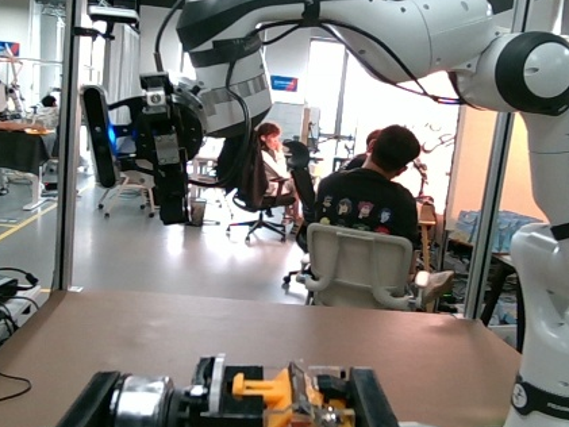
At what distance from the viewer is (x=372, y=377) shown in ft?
0.50

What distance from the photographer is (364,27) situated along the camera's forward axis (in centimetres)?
66.0

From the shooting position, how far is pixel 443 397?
1.08m

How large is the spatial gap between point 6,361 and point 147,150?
679 mm

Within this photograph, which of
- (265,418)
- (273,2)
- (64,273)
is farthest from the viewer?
(64,273)

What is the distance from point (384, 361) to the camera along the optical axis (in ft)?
3.98

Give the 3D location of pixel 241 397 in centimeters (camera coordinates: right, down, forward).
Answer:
(-1.2, 4.9, 13.9)

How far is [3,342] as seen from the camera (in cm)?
108.5

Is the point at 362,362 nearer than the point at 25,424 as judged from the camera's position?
No

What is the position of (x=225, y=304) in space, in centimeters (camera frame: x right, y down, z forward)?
(-16.7, 25.3, 146.5)

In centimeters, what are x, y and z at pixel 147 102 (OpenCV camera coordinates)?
(-15.2, -12.4, 57.4)

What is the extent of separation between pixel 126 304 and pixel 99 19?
0.75m

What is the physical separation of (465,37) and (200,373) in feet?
2.16

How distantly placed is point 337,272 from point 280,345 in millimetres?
917

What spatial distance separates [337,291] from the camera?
216.0cm

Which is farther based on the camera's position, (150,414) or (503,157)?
(503,157)

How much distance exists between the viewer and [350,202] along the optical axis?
84.79 inches

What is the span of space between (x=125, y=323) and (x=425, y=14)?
0.97 meters

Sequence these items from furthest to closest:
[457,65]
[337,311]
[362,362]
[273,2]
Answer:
[337,311]
[362,362]
[457,65]
[273,2]

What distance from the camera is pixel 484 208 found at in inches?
59.13

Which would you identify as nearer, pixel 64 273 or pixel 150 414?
pixel 150 414

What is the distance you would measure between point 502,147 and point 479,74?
817mm

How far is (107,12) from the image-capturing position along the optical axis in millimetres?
1316
